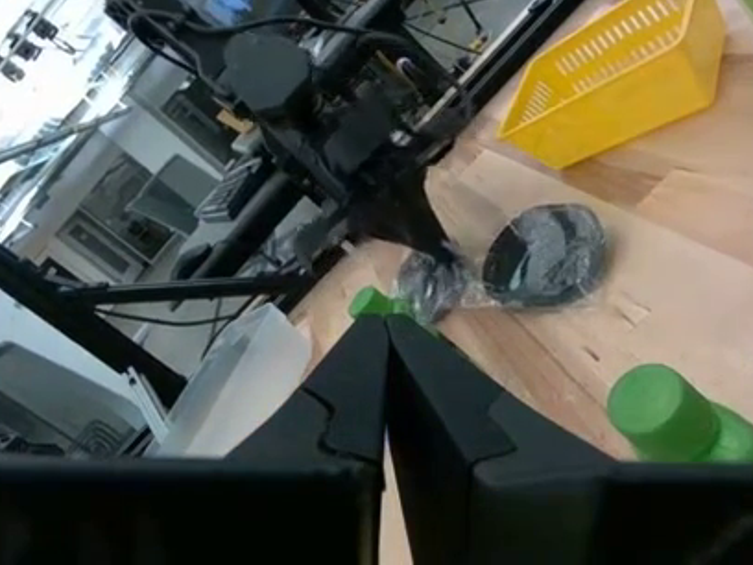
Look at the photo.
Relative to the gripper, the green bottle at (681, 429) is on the right.
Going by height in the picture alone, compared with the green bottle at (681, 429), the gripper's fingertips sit higher.
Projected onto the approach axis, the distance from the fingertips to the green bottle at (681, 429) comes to 3.0 cm.
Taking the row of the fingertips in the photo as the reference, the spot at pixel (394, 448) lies below it.
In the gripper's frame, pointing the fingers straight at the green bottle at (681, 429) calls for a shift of 8.0 cm right and 4.4 cm down.
